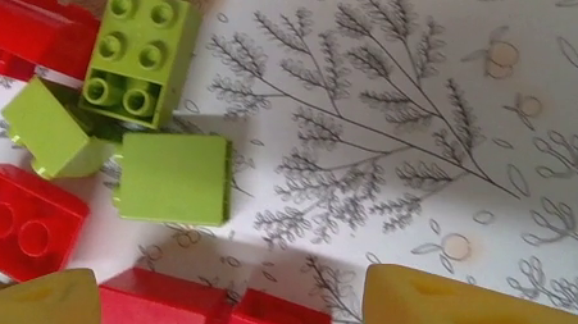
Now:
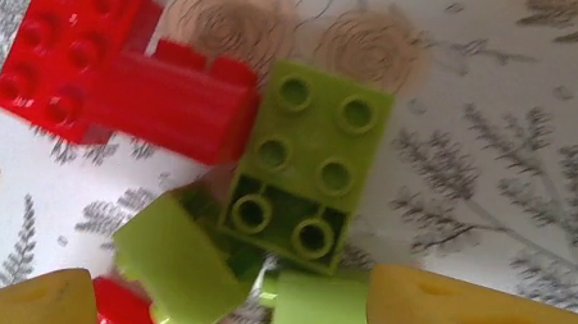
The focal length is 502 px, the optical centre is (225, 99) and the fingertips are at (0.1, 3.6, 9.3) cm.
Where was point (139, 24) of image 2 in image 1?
out of view
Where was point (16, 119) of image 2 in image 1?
out of view
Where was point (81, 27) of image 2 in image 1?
out of view
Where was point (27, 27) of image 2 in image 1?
out of view
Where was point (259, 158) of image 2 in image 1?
[99, 54]
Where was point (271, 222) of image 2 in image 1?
[108, 94]
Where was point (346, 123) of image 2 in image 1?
[152, 21]
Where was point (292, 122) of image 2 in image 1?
[119, 27]
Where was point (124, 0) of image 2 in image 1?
out of view
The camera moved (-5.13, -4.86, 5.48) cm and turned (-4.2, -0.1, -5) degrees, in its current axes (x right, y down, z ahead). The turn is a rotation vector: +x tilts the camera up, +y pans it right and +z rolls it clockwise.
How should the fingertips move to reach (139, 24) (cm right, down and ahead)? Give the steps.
Same point in image 1: out of view, so can't triangulate
Depth ~ 14.4 cm
Right of the camera = (x - centre x) * depth / focal length = (139 - 225) * 14.4 / 502 = -2.5 cm
Down from the camera = (y - centre y) * depth / focal length = (24 - 99) * 14.4 / 502 = -2.2 cm
From the fingertips = (right, down, depth) - fingertips = (-2.5, -2.2, 14.4) - (0.1, 3.6, 9.3) = (-2.6, -5.8, 5.1) cm
Between the fingers? no
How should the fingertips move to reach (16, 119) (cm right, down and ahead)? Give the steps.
Same point in image 1: out of view, so can't triangulate
Depth ~ 16.4 cm
Right of the camera = (x - centre x) * depth / focal length = (16 - 225) * 16.4 / 502 = -6.8 cm
Down from the camera = (y - centre y) * depth / focal length = (119 - 99) * 16.4 / 502 = 0.7 cm
From the fingertips = (right, down, depth) - fingertips = (-6.8, 0.7, 16.4) - (0.1, 3.6, 9.3) = (-6.9, -2.9, 7.1) cm
Between the fingers? no
